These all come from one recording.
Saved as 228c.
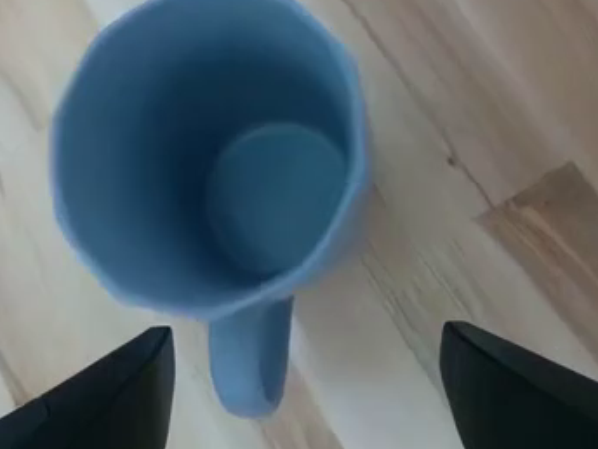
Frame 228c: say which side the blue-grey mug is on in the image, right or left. left
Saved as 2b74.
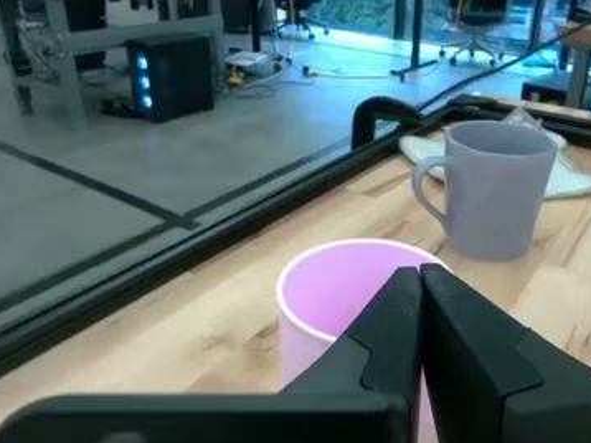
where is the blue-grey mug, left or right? right
